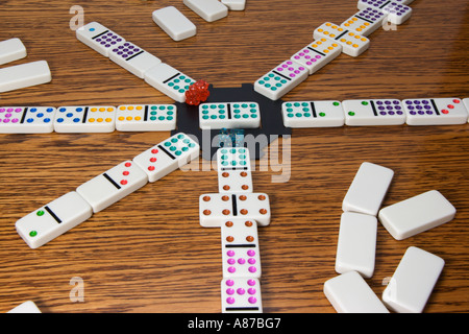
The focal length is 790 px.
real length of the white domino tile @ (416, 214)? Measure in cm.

4.8 cm

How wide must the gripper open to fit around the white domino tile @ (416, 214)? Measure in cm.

2.4 cm

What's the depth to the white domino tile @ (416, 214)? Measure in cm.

53.3 cm

